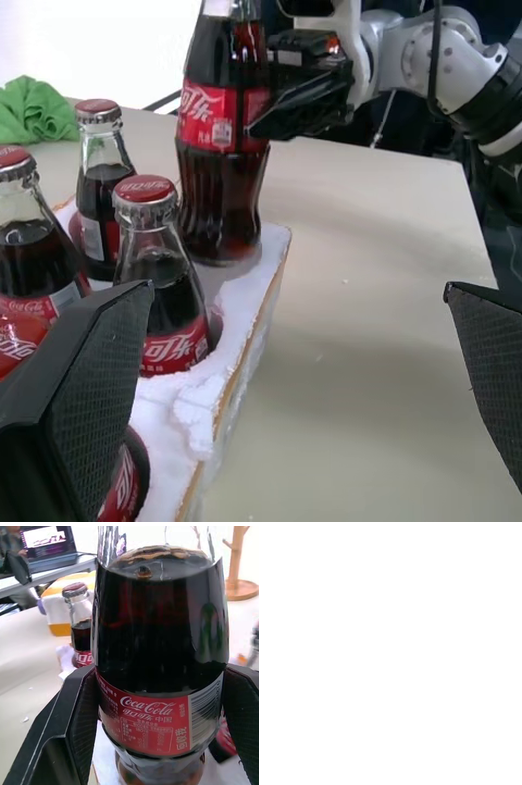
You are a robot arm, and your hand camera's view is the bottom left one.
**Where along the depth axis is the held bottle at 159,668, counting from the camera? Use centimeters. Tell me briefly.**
The held bottle at 159,668 is at a depth of 6.4 centimeters.

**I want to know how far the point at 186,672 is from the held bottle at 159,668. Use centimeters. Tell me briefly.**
Between the point at 186,672 and the held bottle at 159,668, the distance is 0.8 centimeters.

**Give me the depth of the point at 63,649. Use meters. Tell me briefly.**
From the lens, the point at 63,649 is about 0.307 meters away.

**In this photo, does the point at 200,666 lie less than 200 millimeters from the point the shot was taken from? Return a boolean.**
true

